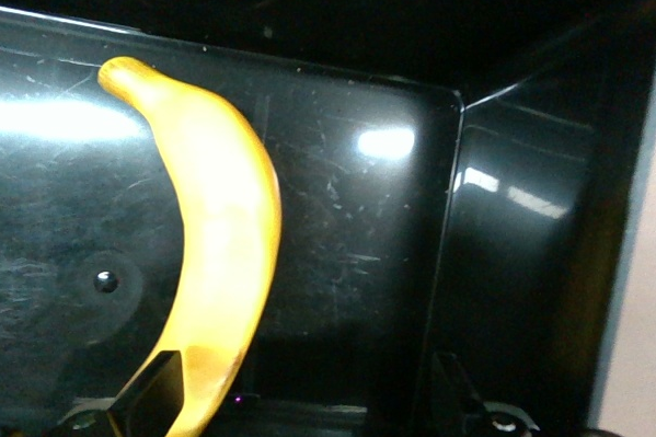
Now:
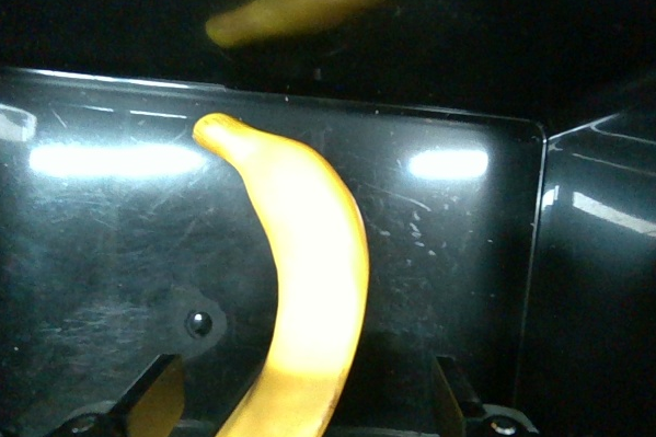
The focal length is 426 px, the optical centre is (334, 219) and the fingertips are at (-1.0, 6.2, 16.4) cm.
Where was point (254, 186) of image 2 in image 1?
[163, 136]
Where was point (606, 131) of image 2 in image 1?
[510, 103]
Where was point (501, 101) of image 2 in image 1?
[421, 66]
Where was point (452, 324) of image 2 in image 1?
[366, 286]
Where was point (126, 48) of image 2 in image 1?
out of view
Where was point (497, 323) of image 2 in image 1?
[410, 288]
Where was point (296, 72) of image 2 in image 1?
[215, 20]
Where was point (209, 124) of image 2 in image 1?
[116, 67]
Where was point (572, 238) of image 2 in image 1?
[479, 209]
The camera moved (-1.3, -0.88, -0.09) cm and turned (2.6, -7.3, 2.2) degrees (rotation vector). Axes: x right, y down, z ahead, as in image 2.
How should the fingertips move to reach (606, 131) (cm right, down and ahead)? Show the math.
Match in image 1: (510, 103)
Lens distortion: small
With the camera's turn undone = (510, 103) rotated by (-2.6, 7.3, -2.2) degrees = (570, 109)
Disparity in x = 570 - 606 = -36 px
Pixels from centre = 570 - 334 = 236 px
Depth = (focal length × move right - pixels from centre × move ahead) / disparity = (426 × (-1.3) - 236 × (-0.09)) / (-36) = (-553.8 - (-21.24)) / (-36) = -532.56 / (-36) = 14.8 cm
Right of the camera ≈ 9.6 cm
Down from the camera ≈ -3.1 cm
From the fingertips = (right, down, depth) - fingertips = (9.6, -3.1, 14.8) - (-1.0, 6.2, 16.4) = (10.6, -9.3, -1.6) cm
If I closed now, would that point be between the fingertips? no
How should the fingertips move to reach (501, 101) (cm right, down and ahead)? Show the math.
Match in image 1: (421, 66)
Lens distortion: small
With the camera's turn undone = (421, 66) rotated by (-2.6, 7.3, -2.2) degrees = (472, 78)
Disparity in x = 472 - 501 = -29 px
Pixels from centre = 472 - 334 = 138 px
Depth = (focal length × move right - pixels from centre × move ahead) / disparity = (426 × (-1.3) - 138 × (-0.09)) / (-29) = (-553.8 - (-12.42)) / (-29) = -541.38 / (-29) = 18.7 cm
Right of the camera = (x - centre x) × depth / focal length = (501 - 334) × 18.7 / 426 = 7.3 cm
Down from the camera = (y - centre y) × depth / focal length = (101 - 219) × 18.7 / 426 = -5.2 cm
From the fingertips = (right, down, depth) - fingertips = (7.3, -5.2, 18.7) - (-1.0, 6.2, 16.4) = (8.3, -11.4, 2.3) cm
If I closed now, would that point be between the fingertips? no
